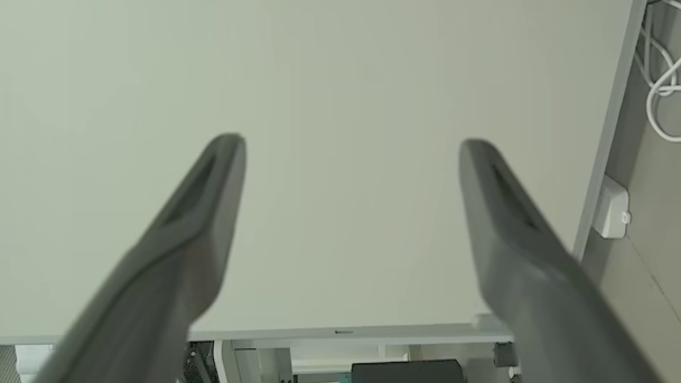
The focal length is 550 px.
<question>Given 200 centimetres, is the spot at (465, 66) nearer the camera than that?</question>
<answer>Yep</answer>
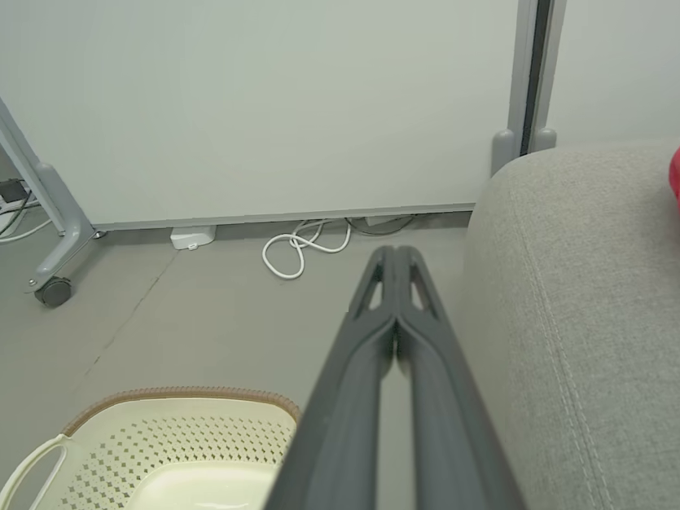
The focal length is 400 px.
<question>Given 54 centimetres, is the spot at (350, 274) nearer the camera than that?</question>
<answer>Nope</answer>
